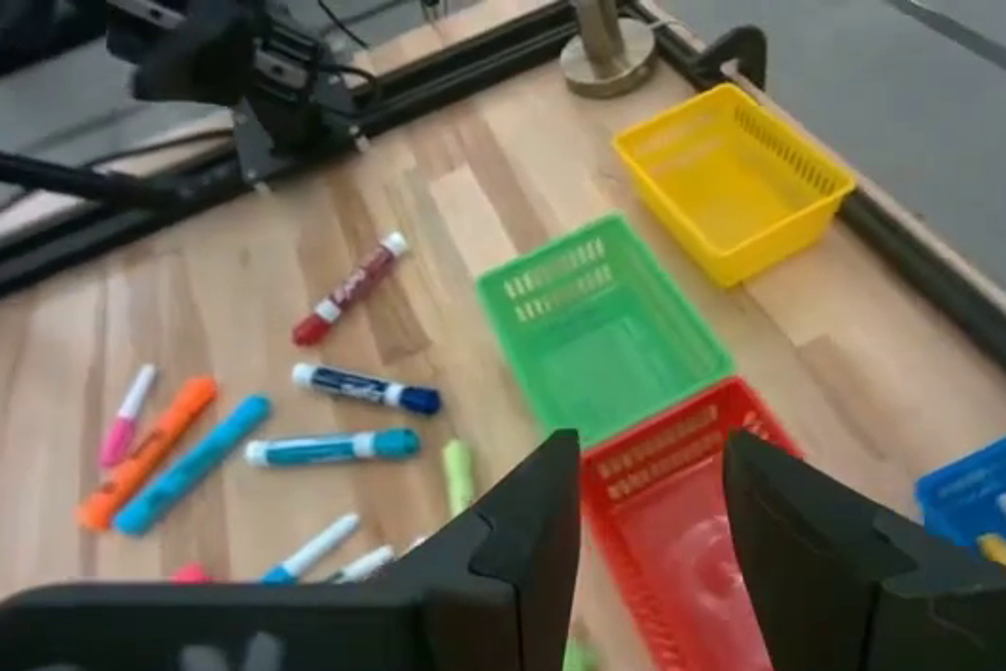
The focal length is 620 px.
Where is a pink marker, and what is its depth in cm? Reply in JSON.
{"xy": [122, 433], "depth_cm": 45.3}
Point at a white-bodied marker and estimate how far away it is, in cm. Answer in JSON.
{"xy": [315, 550], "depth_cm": 37.7}
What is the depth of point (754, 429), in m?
0.34
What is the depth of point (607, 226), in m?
0.42
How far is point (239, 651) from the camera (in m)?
0.04
